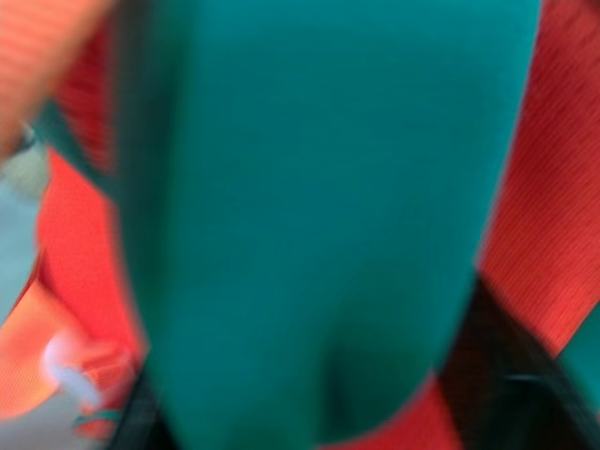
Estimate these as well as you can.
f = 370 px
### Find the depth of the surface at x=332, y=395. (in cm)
around 6.3 cm

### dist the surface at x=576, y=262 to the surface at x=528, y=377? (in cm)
around 3.7 cm

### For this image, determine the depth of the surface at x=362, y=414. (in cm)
around 6.6 cm

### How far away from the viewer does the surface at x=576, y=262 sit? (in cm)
around 8.3 cm

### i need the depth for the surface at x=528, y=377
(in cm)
around 6.1 cm

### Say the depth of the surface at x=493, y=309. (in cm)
around 6.9 cm

